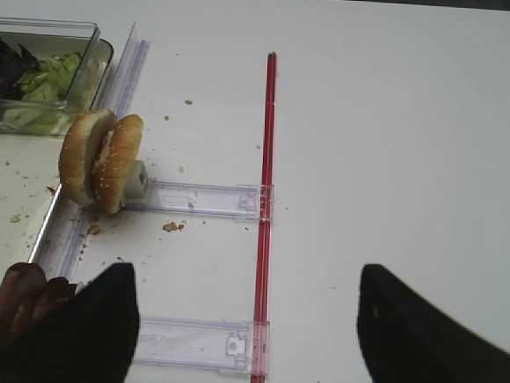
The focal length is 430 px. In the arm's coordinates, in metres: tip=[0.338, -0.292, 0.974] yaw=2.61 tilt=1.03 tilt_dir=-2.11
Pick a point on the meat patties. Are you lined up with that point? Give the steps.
Meat patties: pixel (24, 302)
Spot straight below the gripper: below the picture
Gap right in the picture ~ -0.143 m
Gap up in the picture ~ 0.062 m
Picture right, in the arm's axes = (cos(yaw), sin(yaw)) = (cos(2.61), sin(2.61)) = (-0.862, 0.507)
Picture up, in the arm's axes = (-sin(yaw), cos(yaw)) = (-0.507, -0.862)
Move = gap right * picture right + gap up * picture up = -0.143 * (-0.862, 0.507) + 0.062 * (-0.507, -0.862) = (0.092, -0.126) m
Goal = tip + move = (0.338, -0.292) + (0.092, -0.126) = (0.430, -0.418) m
Distance to move = sqrt(0.092**2 + (-0.126)**2) = 0.156 m
Lined up (within 0.02 m)? 0.156 >= 0.02, so no
